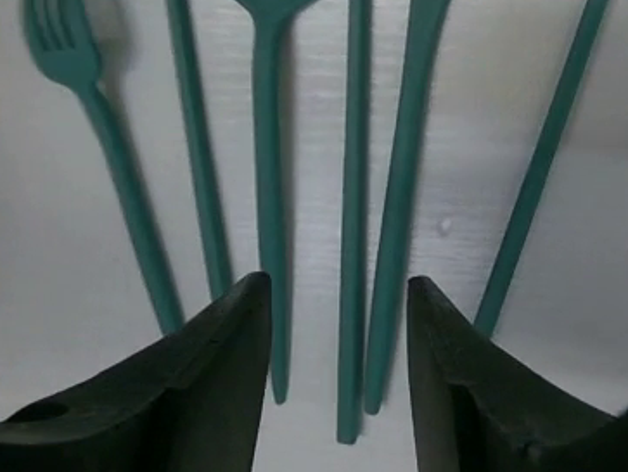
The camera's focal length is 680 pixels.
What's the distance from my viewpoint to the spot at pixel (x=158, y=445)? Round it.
Roughly 0.07 metres
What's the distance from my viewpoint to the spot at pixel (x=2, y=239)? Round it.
Roughly 0.26 metres
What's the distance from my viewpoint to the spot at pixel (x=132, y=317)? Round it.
Roughly 0.25 metres
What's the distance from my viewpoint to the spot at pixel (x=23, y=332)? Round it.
Roughly 0.28 metres
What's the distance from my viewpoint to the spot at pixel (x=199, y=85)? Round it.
Roughly 0.20 metres
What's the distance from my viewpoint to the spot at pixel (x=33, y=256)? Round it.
Roughly 0.26 metres
